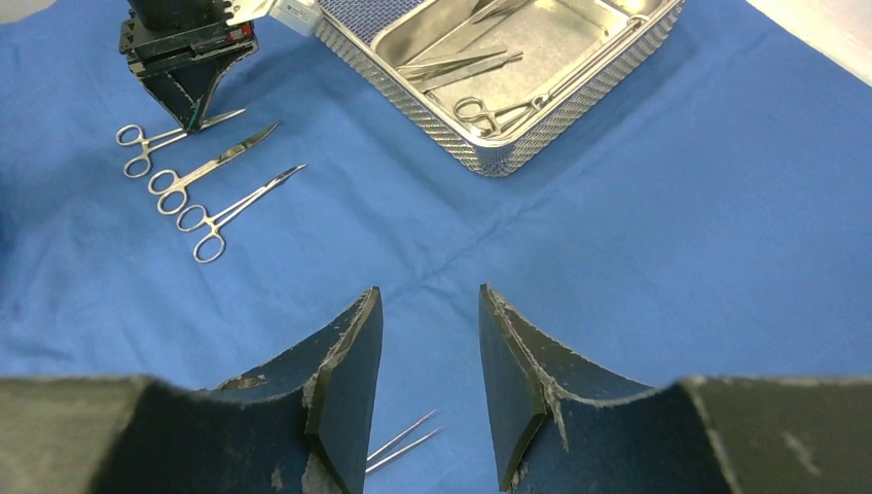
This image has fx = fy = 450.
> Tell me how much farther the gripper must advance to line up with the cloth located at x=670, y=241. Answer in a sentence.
The forward offset of the cloth located at x=670, y=241 from the gripper's fingertips along the approach axis is 13.7 cm.
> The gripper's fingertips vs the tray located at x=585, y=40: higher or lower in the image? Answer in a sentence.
The gripper's fingertips are lower in the image.
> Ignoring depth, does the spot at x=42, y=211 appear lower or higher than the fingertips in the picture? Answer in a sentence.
In the picture, the spot at x=42, y=211 appears higher than the fingertips.
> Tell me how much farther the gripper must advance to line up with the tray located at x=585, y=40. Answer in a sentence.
The forward offset of the tray located at x=585, y=40 from the gripper's fingertips along the approach axis is 33.8 cm.
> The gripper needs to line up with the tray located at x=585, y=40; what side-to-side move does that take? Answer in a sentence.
Relative to the jaws, the side-to-side position of the tray located at x=585, y=40 is 14.6 cm to the right.
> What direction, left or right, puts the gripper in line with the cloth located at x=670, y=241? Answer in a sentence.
Aligning the TCP with the cloth located at x=670, y=241 requires a shift to the right.
